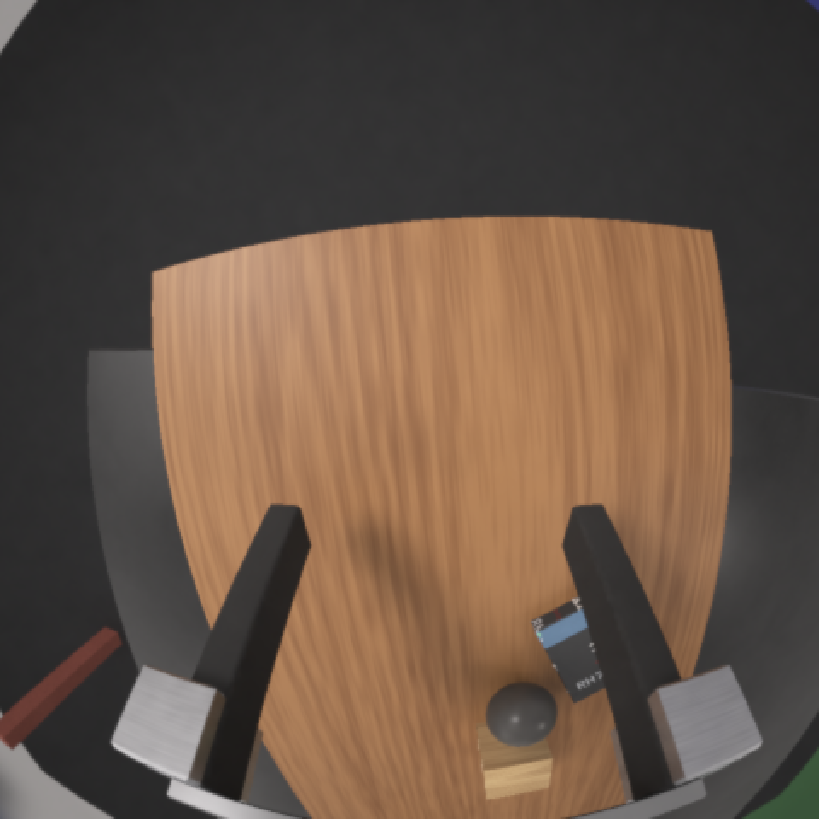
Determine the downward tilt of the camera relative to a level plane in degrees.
85
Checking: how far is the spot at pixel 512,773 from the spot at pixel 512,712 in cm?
5
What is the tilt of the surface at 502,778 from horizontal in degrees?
0
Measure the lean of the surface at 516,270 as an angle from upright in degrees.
90
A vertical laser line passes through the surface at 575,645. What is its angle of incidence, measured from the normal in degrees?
0
